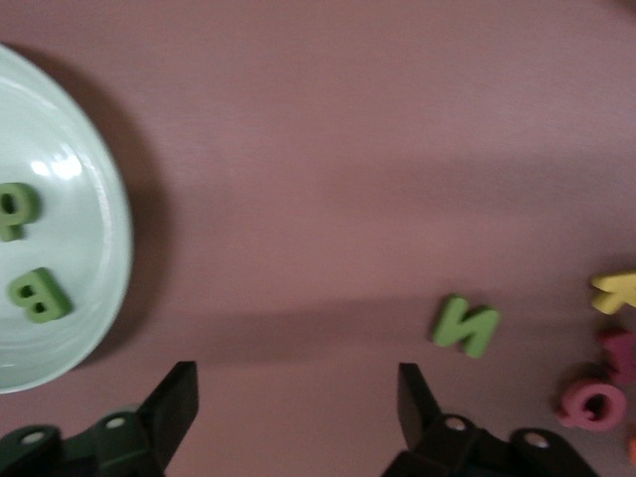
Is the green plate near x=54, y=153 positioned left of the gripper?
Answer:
yep
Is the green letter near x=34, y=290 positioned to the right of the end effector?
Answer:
nope
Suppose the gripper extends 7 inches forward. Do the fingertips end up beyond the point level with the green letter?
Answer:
yep
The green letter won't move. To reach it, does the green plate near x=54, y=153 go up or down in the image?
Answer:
down
